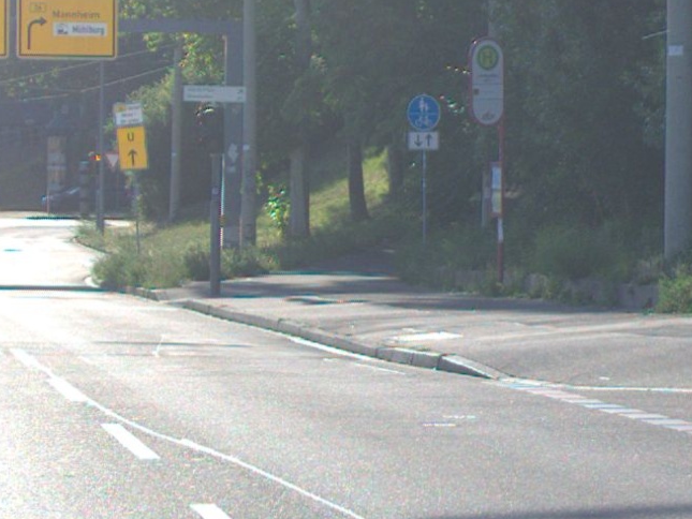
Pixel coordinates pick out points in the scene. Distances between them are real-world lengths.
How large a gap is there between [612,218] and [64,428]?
3335 centimetres

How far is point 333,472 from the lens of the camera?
19.2m

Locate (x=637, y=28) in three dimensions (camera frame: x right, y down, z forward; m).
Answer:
(4.10, -3.22, 51.65)

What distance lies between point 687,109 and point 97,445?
24.6m

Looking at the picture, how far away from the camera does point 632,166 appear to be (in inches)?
2051

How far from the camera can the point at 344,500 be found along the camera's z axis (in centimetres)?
1740

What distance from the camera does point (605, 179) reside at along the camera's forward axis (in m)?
55.0

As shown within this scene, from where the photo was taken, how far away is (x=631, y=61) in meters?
51.5

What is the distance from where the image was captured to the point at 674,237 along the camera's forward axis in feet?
160

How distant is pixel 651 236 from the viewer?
49506 millimetres

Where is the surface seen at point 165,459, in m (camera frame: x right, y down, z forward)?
(-0.99, 1.08, 20.09)

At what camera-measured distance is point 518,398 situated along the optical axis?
1042 inches

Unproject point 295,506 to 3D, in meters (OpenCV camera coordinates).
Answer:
(-0.23, 1.14, 17.04)

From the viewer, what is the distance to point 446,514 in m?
16.7
